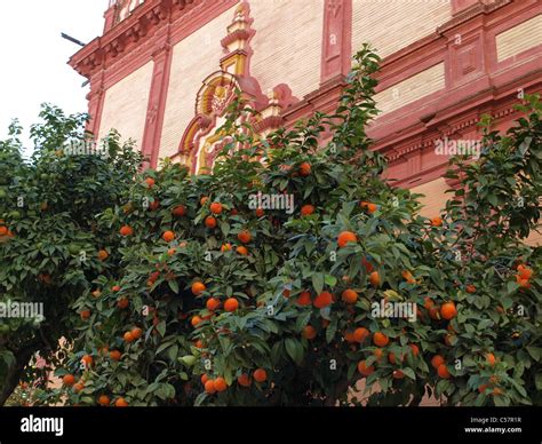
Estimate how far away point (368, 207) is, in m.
7.783
